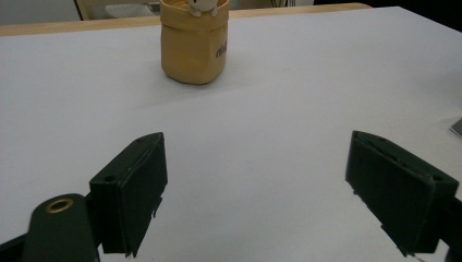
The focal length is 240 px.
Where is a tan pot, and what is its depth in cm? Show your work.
Location: (194, 35)
Endpoints: (194, 16), (194, 83)
Size in pixels = 83 - 16 = 67 px
Physical size ≈ 6.8 cm
Depth = focal length · physical size / size in pixels = 240 · 6.8 / 67 = 24.4 cm
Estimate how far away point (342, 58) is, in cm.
34.6
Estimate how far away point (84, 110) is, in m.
0.225
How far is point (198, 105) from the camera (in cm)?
24.4
